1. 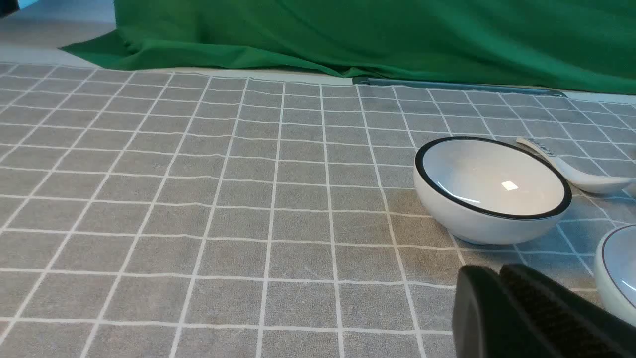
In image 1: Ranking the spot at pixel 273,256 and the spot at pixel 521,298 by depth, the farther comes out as the spot at pixel 273,256.
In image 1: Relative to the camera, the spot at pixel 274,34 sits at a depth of 59.7 cm.
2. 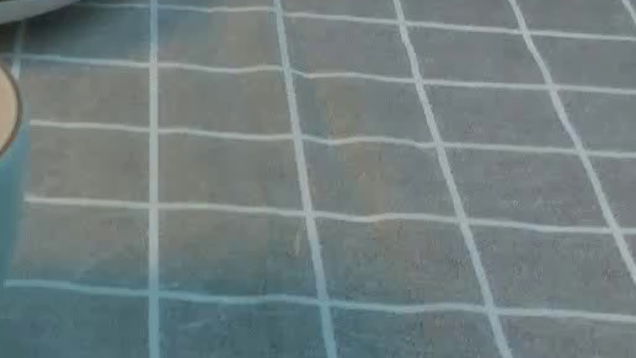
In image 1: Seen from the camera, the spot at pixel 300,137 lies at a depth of 47.7 cm.
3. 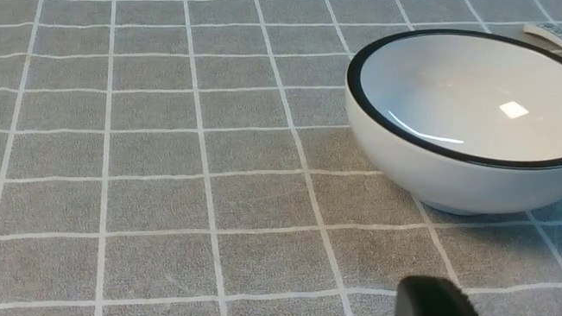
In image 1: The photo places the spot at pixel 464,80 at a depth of 63.4 cm.
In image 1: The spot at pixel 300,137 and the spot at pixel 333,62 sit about 18.9 cm from each other.
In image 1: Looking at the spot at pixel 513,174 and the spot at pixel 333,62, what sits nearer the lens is the spot at pixel 513,174.
